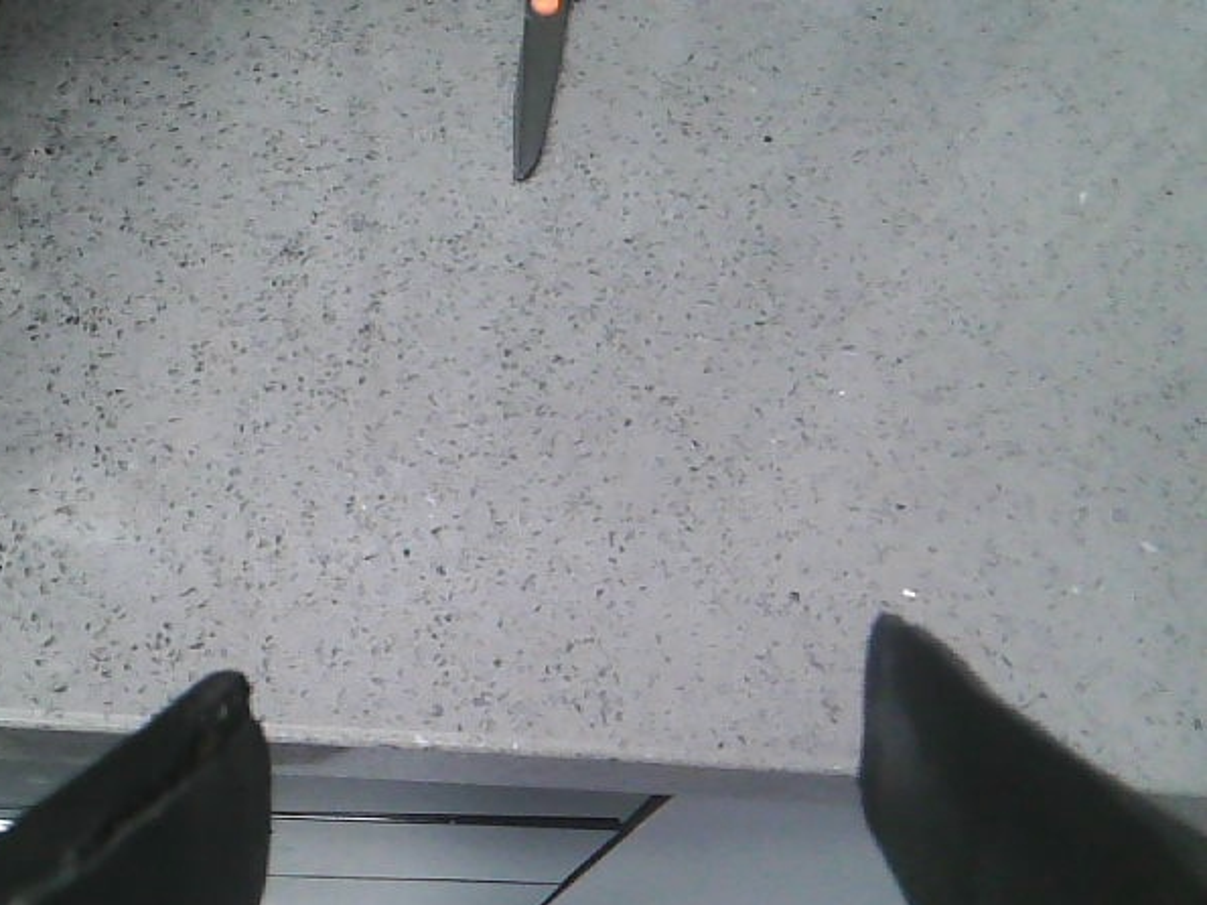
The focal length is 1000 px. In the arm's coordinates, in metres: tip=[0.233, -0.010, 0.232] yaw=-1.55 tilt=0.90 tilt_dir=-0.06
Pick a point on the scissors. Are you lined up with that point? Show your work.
Scissors: at (532, 92)
Going straight down, the gripper lands at: (518, 896)
Gap right in the image ~ 0.001 m
Gap up in the image ~ 0.256 m
Image right, in the arm's axes = (cos(yaw), sin(yaw)) = (cos(-1.55), sin(-1.55)) = (0.021, -1.000)
Image up, in the arm's axes = (-sin(yaw), cos(yaw)) = (1.000, 0.021)
Move = gap right * image right + gap up * image up = 0.001 * (0.021, -1.000) + 0.256 * (1.000, 0.021) = (0.256, 0.004) m
Goal = tip + move = (0.233, -0.010) + (0.256, 0.004) = (0.489, -0.006) m
Length of the move = sqrt(0.256**2 + 0.004**2) = 0.256 m
Lined up (within 0.02 m)? 0.256 >= 0.02, so no
